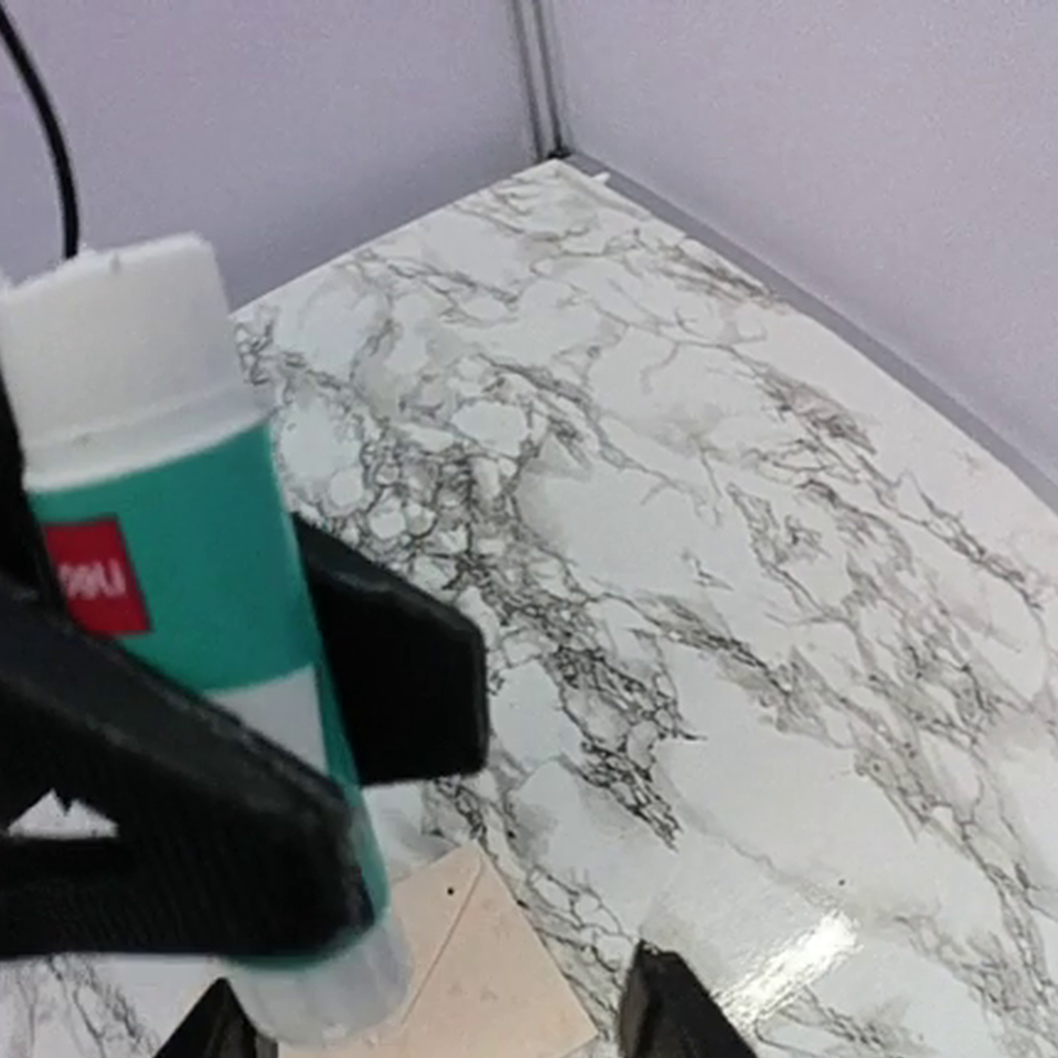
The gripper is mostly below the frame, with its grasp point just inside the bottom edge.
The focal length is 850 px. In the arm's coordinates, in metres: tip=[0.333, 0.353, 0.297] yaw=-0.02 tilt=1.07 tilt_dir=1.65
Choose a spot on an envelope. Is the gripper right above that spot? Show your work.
Envelope: at (493, 1014)
Going straight down, the gripper lands at: (429, 1015)
Gap right in the image ≈ -0.023 m (measured in the arm's xy plane; from this camera angle, the point appears right of the landing spot)
Gap up in the image ≈ 0.030 m
Image right, in the arm's axes = (cos(yaw), sin(yaw)) = (cos(-0.02), sin(-0.02)) = (1.000, -0.020)
Image up, in the arm's axes = (-sin(yaw), cos(yaw)) = (0.020, 1.000)
Move = gap right * image right + gap up * image up = -0.023 * (1.000, -0.020) + 0.030 * (0.020, 1.000) = (-0.022, 0.030) m
Target = tip + move = (0.333, 0.353) + (-0.022, 0.030) = (0.311, 0.383) m
Distance to move = sqrt((-0.022)^2 + 0.030^2) = 0.037 m
Lined up (within 0.02 m)? 0.037 >= 0.02, so no
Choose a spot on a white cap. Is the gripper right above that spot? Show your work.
White cap: at (114, 343)
Going straight down, the gripper lands at: (429, 1015)
Gap right in the image ≈ -0.008 m
Gap up in the image ≈ 0.033 m
Image right, in the arm's axes = (cos(yaw), sin(yaw)) = (cos(-0.02), sin(-0.02)) = (1.000, -0.020)
Image up, in the arm's axes = (-sin(yaw), cos(yaw)) = (0.020, 1.000)
Move = gap right * image right + gap up * image up = -0.008 * (1.000, -0.020) + 0.033 * (0.020, 1.000) = (-0.007, 0.033) m
Target = tip + move = (0.333, 0.353) + (-0.007, 0.033) = (0.326, 0.386) m
Distance to move = sqrt((-0.007)^2 + 0.033^2) = 0.034 m
Lined up (within 0.02 m)? 0.034 >= 0.02, so no
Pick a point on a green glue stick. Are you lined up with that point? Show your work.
Green glue stick: at (153, 490)
Going straight down, the gripper lands at: (429, 1015)
Gap right in the image ≈ -0.007 m
Gap up in the image ≈ 0.026 m
Image right, in the arm's axes = (cos(yaw), sin(yaw)) = (cos(-0.02), sin(-0.02)) = (1.000, -0.020)
Image up, in the arm's axes = (-sin(yaw), cos(yaw)) = (0.020, 1.000)
Move = gap right * image right + gap up * image up = -0.007 * (1.000, -0.020) + 0.026 * (0.020, 1.000) = (-0.006, 0.026) m
Target = tip + move = (0.333, 0.353) + (-0.006, 0.026) = (0.327, 0.379) m
Distance to move = sqrt((-0.006)^2 + 0.026^2) = 0.027 m
Lined up (within 0.02 m)? 0.027 >= 0.02, so no
